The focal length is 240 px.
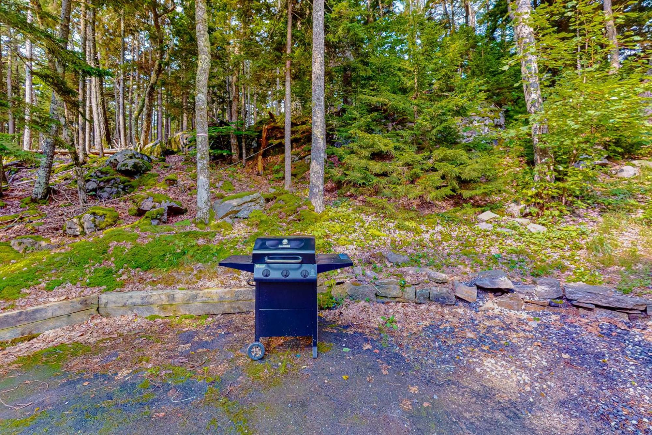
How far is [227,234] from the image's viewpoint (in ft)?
17.3

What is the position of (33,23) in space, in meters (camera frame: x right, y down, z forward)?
(-5.75, -3.80, 4.68)

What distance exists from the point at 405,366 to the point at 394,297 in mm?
1313

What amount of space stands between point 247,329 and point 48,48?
22.9 feet

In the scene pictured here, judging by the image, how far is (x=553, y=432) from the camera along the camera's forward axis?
68.7 inches

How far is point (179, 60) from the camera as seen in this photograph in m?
12.2

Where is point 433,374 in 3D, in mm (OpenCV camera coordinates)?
(1072, 1562, 2377)

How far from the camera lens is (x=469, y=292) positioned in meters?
3.59

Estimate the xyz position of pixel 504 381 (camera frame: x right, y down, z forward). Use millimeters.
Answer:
(1689, 1551, 2258)

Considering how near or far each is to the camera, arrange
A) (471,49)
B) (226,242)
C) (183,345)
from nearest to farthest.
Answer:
(183,345) → (226,242) → (471,49)

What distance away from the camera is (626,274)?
11.4ft

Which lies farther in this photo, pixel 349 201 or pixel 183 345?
pixel 349 201

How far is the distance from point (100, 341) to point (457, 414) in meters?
4.04

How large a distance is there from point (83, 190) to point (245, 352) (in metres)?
7.47

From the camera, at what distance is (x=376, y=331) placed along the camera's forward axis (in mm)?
3121

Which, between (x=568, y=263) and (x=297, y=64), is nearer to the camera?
(x=568, y=263)

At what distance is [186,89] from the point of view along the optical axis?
12.9 metres

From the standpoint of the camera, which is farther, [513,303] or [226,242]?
[226,242]

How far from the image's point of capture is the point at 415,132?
20.9 feet

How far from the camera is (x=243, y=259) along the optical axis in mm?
2779

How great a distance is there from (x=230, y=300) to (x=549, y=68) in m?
9.10

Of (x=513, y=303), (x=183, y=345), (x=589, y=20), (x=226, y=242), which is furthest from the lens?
(x=589, y=20)

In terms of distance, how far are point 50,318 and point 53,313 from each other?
7cm
